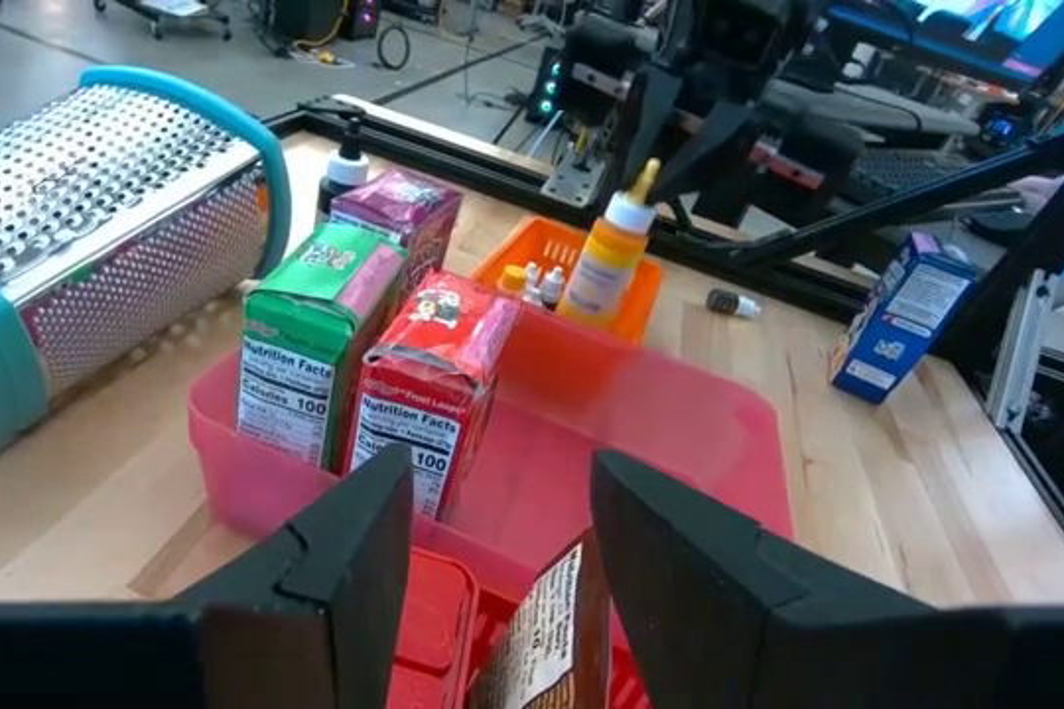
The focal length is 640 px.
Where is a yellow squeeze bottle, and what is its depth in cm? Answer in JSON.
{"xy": [617, 243], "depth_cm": 38.0}
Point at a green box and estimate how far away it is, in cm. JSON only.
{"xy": [324, 302], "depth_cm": 21.9}
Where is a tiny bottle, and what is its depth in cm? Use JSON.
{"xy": [341, 166], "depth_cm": 41.5}
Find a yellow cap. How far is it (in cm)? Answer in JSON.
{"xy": [515, 276], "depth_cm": 40.5}
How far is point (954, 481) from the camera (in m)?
0.453
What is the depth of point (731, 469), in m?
0.361
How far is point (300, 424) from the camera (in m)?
0.238
